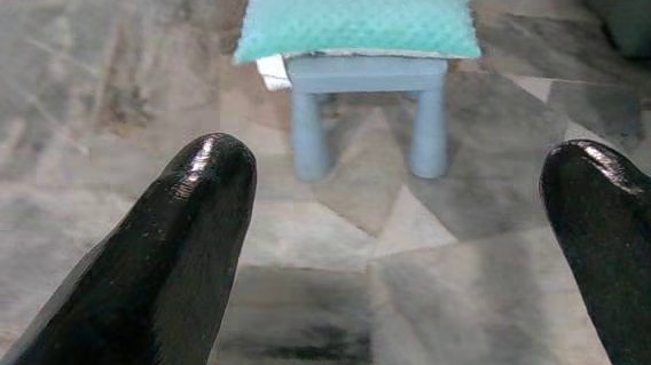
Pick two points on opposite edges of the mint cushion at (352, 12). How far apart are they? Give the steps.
Physical size ≈ 38.6 cm
Edge pixels: (246, 15), (469, 10)
Size in pixels = √((469 - 246)² + (15 - 10)²) = 223 px
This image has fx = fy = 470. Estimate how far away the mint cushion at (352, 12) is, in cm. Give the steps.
Distance from the camera = focal length × physical size / size in pixels = 470 × 38.6 / 223 = 81.4 cm
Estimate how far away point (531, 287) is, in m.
0.819
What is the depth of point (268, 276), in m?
0.835
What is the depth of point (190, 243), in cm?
6.9
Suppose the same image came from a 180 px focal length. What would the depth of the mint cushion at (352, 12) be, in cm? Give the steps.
Distance from the camera = focal length × physical size / size in pixels = 180 × 38.6 / 223 = 31.2 cm
